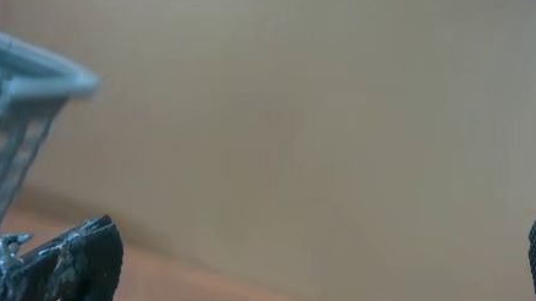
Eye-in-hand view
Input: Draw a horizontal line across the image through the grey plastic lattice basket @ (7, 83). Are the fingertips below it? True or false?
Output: True
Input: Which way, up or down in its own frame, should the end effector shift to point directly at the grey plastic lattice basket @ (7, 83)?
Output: down
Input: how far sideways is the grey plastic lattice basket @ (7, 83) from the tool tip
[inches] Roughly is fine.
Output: left: 8
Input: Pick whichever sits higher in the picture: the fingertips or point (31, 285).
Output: The fingertips
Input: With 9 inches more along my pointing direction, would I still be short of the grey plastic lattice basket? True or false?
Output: False
